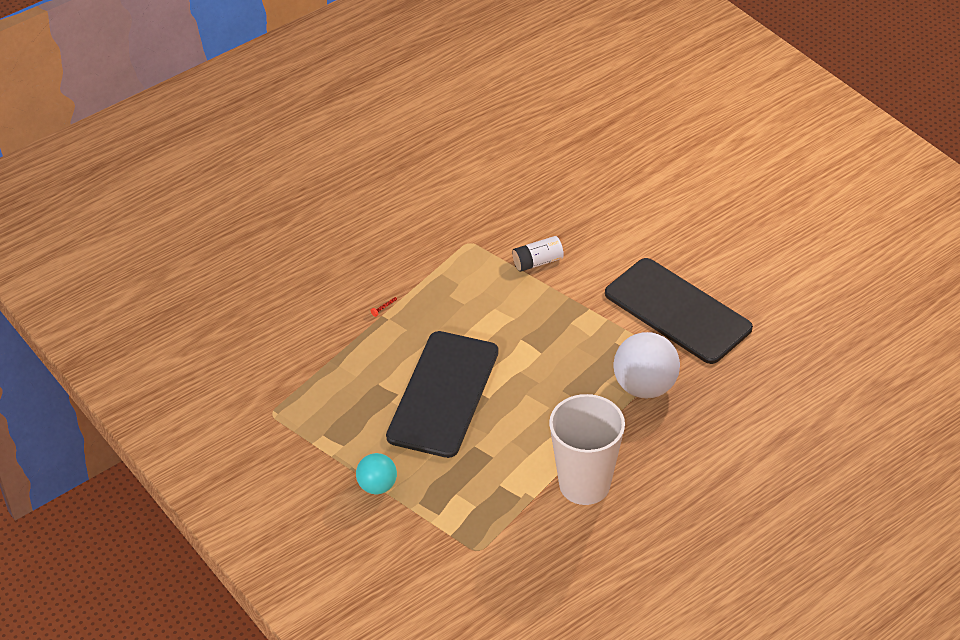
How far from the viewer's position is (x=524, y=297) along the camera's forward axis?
78.29 inches

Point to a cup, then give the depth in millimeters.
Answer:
(586,433), 1801 millimeters

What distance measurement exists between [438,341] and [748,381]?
32.2cm

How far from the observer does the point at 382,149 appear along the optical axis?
2153 mm

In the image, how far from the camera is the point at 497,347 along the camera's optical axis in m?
1.93

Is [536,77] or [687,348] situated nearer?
[687,348]

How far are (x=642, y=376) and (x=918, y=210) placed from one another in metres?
0.43

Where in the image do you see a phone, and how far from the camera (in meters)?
(678, 310), 1.961 meters

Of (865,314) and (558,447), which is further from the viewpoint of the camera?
(865,314)

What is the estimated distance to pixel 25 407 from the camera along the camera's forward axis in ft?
7.98

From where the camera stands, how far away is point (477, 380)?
74.77 inches

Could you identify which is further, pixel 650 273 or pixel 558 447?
pixel 650 273

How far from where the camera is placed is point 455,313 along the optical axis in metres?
1.97

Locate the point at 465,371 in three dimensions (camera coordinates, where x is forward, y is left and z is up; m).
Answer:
(1.908, 0.015, -0.053)

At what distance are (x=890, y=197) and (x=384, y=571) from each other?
0.74 m

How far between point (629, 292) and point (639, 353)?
14.8 cm

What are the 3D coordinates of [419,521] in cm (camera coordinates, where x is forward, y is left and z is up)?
(179.0, 5.8, -19.4)

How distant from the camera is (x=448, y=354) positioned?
1.92m

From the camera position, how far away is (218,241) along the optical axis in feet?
6.74
